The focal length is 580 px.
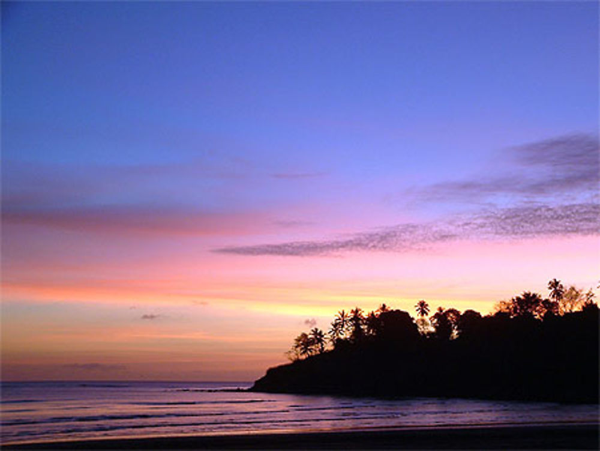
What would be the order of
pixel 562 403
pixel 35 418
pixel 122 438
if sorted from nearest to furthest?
1. pixel 122 438
2. pixel 35 418
3. pixel 562 403

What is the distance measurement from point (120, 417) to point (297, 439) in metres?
30.0

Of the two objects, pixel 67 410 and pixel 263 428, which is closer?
pixel 263 428

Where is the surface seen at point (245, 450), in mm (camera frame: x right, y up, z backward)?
(-2763, -11419, -29391)

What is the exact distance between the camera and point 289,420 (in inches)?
1925

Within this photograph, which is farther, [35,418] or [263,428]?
[35,418]

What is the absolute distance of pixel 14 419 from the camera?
180 ft

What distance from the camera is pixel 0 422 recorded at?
1988 inches

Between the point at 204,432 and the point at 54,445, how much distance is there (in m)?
10.3

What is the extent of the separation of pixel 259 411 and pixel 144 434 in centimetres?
2658

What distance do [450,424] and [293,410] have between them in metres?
26.3

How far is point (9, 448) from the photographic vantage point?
3238 centimetres

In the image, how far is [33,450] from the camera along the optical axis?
3125 cm

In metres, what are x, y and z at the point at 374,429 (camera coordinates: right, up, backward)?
(5.10, -13.90, -39.47)

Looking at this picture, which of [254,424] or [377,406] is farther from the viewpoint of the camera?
[377,406]

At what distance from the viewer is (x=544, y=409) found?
189ft

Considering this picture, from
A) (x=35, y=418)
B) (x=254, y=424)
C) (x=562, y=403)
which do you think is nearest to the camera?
(x=254, y=424)

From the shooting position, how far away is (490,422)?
4281cm

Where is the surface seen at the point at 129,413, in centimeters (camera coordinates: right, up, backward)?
(-1885, -2074, -6378)

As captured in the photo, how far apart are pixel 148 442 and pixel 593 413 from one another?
1492 inches

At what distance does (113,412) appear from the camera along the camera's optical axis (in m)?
64.8

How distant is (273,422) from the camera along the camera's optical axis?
157 ft

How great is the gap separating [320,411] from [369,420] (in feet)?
46.2
